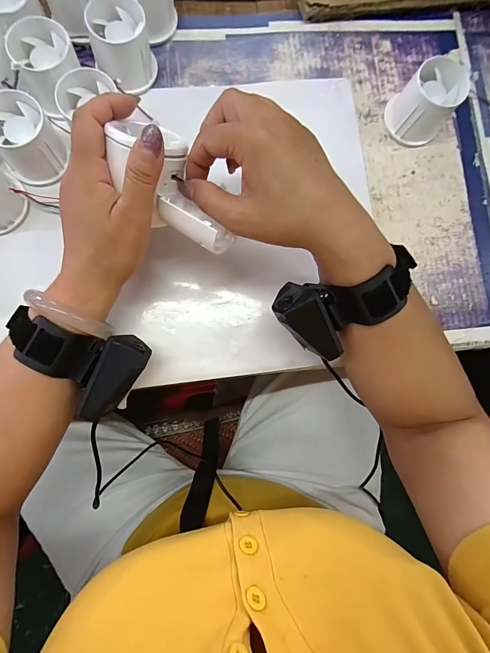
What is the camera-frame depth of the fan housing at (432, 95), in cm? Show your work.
Edge pixels: (460, 60), (394, 140)
Actual size across the view ≈ 10.0 cm
Size in the image = sqrt((460 - 394)^2 + (140 - 60)^2) = 104 px
Focal length ≈ 330 px
Depth = focal length * actual size / size in the image = 330 * 10.0 / 104 = 31.7 cm
